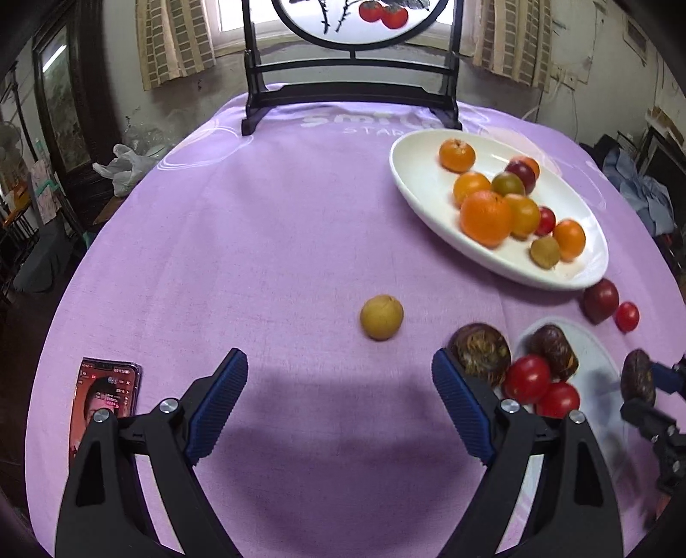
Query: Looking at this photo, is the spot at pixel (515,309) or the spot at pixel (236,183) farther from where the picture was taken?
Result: spot at pixel (236,183)
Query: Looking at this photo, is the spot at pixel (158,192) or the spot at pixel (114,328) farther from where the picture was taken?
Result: spot at pixel (158,192)
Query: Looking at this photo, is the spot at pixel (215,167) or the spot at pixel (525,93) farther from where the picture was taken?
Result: spot at pixel (525,93)
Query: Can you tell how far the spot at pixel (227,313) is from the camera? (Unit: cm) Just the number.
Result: 16.6
